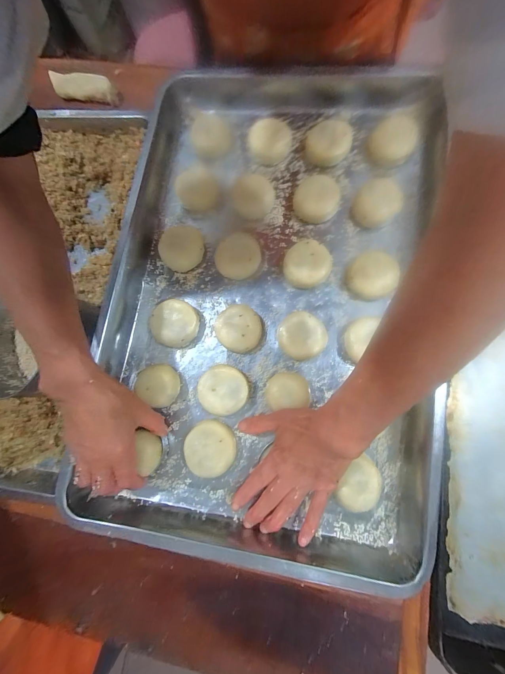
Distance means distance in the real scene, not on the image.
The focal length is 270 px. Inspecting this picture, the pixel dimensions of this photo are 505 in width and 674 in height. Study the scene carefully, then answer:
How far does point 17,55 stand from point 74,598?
1.845ft

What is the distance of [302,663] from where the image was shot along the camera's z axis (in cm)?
32.3

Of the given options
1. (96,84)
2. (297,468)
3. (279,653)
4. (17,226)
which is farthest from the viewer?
(96,84)

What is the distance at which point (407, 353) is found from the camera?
0.158 m

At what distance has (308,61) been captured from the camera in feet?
1.439

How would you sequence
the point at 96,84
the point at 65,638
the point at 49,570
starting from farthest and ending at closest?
the point at 96,84
the point at 65,638
the point at 49,570

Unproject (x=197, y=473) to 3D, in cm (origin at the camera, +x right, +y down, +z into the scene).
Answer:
(-6.2, 15.5, 30.6)

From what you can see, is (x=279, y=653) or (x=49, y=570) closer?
(x=279, y=653)

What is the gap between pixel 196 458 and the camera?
309 millimetres

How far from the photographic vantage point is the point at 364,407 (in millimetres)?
199

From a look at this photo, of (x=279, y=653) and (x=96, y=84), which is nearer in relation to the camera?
(x=279, y=653)

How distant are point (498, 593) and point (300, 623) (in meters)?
0.272

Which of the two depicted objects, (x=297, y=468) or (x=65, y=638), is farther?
(x=65, y=638)

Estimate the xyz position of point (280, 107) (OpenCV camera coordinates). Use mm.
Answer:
(42, -346, 407)

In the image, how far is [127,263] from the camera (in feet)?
1.121

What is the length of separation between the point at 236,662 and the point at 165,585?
121 millimetres

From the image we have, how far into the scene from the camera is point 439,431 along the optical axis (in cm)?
27.4

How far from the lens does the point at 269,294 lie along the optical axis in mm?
359

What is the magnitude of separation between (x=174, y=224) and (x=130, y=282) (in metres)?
0.110

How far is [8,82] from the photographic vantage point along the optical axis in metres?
0.179

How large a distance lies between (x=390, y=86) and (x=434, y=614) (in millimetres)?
675

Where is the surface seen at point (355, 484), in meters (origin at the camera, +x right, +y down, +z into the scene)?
(0.110, 0.158, 0.289)

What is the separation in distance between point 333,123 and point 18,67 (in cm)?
33.7
